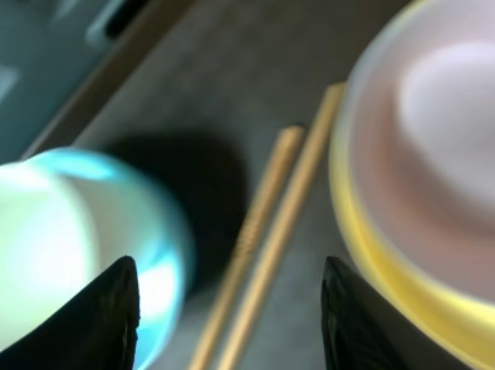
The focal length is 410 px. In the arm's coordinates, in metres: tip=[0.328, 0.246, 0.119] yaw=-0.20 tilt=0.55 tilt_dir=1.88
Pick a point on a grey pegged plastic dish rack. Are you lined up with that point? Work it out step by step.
Grey pegged plastic dish rack: pixel (11, 23)
Spot straight below the gripper: (295, 219)
Gap right in the picture ≈ -0.117 m
Gap up in the picture ≈ 0.093 m
Picture right, in the arm's axes = (cos(yaw), sin(yaw)) = (cos(-0.20), sin(-0.20)) = (0.980, -0.199)
Picture up, in the arm's axes = (-sin(yaw), cos(yaw)) = (0.199, 0.980)
Move = gap right · picture right + gap up · picture up = -0.117 · (0.980, -0.199) + 0.093 · (0.199, 0.980) = (-0.096, 0.114) m
Target = tip + move = (0.328, 0.246) + (-0.096, 0.114) = (0.232, 0.360) m
Distance to move = √((-0.096)² + 0.114²) = 0.149 m
Lined up (within 0.02 m)? 0.149 ≥ 0.02, so no
